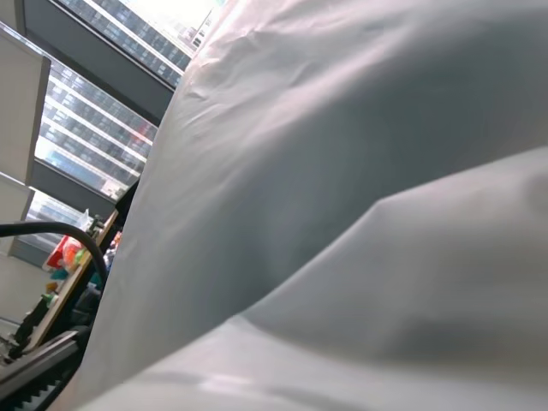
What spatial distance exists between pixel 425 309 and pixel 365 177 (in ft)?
0.150

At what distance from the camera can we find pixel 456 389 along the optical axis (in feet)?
0.247

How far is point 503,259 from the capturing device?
8.0cm

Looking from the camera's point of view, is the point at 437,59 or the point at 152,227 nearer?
the point at 437,59

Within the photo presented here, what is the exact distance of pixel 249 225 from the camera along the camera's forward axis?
117 mm

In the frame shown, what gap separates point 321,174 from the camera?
0.106 meters

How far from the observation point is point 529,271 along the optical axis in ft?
0.250

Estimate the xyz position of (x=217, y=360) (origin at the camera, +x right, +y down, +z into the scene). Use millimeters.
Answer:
(-16, 48, 102)

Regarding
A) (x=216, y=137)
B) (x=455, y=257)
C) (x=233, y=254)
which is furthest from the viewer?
(x=216, y=137)

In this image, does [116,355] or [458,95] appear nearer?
[458,95]

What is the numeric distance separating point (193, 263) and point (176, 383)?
44 millimetres

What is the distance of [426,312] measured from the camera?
0.280 feet

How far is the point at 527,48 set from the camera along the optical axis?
3.78 inches

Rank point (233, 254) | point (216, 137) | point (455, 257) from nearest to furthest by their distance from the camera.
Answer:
point (455, 257), point (233, 254), point (216, 137)

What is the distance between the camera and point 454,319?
82mm

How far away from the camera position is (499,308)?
0.078 metres

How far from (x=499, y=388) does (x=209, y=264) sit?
0.303ft

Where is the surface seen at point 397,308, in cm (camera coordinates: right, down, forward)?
(3.4, 2.8, 8.9)

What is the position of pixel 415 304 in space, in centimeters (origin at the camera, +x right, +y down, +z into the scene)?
(3.8, 2.6, 8.7)

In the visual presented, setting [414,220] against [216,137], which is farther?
[216,137]

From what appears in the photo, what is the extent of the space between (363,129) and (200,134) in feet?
0.325

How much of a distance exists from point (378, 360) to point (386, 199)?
46mm

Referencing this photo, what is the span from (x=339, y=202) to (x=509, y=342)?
0.059 metres
